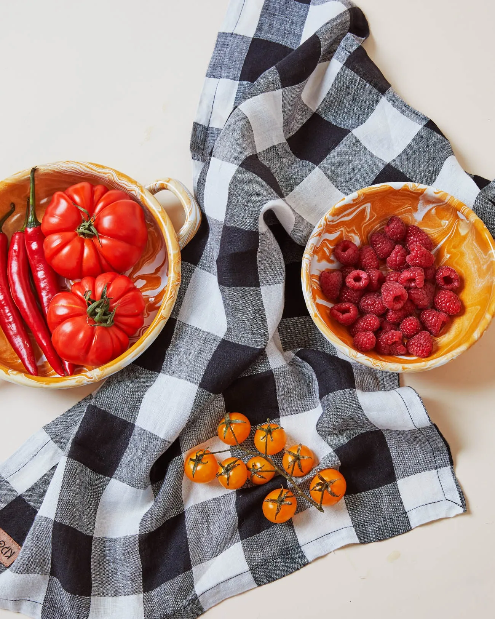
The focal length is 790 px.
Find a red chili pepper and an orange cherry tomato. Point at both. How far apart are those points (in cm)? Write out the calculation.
Red chili pepper: pixel (39, 259), depth ≈ 62.2 cm
Orange cherry tomato: pixel (327, 487), depth ≈ 58.8 cm
Difference across the image ≈ 28.2 cm
Depth difference = 62.2 - 58.8 = 3.4 cm
Total distance = √(difference across the image² + depth difference²) = √(28.2² + 3.4²) = 28.4 cm
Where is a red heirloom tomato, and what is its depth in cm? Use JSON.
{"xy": [92, 231], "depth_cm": 60.0}
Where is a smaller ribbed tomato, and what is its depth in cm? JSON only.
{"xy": [96, 319], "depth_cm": 58.2}
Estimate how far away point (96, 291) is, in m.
0.597
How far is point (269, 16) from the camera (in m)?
0.661
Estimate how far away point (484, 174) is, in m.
0.660
